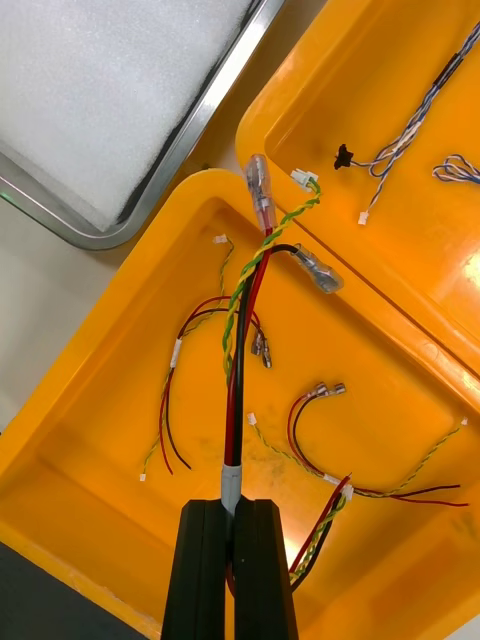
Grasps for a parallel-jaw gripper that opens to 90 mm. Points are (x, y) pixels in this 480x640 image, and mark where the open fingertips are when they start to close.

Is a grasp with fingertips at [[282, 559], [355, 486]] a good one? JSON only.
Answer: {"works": true}

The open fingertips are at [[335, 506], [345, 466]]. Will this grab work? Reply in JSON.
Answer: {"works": false, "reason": "finger_hits_object"}

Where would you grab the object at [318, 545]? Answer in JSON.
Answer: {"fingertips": [[281, 561], [367, 499]]}

